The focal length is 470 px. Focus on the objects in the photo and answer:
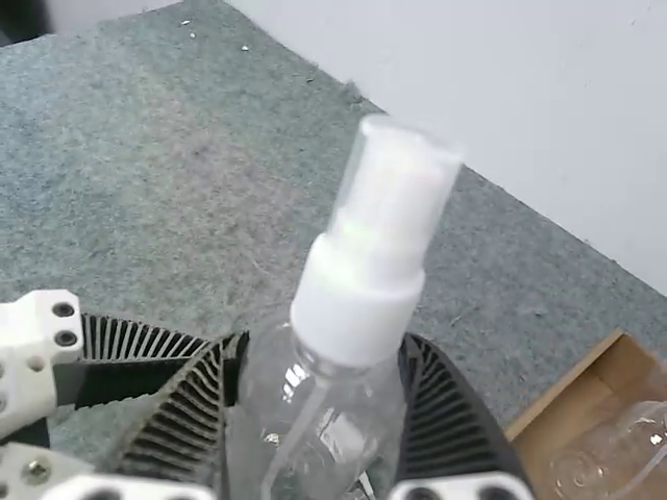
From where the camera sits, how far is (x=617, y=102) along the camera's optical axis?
35.0cm

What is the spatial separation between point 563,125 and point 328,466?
1.162 feet

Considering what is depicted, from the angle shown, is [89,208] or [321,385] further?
[89,208]

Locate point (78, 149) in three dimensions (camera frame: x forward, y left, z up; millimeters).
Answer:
(407, 228, 88)

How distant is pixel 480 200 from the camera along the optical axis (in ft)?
1.436

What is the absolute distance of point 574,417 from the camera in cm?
33.2

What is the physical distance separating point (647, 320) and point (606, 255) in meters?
0.069

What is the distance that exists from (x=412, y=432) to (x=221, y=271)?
28.1 cm

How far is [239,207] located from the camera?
39.1 cm

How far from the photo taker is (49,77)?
46.3cm

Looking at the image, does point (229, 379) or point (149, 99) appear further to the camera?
point (149, 99)

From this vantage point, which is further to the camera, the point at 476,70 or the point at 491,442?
the point at 476,70

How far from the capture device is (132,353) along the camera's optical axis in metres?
0.164

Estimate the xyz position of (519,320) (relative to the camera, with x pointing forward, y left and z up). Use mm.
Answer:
(364, -137, -54)

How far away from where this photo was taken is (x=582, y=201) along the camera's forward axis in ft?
1.332

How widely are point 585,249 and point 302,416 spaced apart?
15.13 inches

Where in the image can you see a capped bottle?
[360,282]

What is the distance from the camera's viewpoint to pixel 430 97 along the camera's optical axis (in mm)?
452
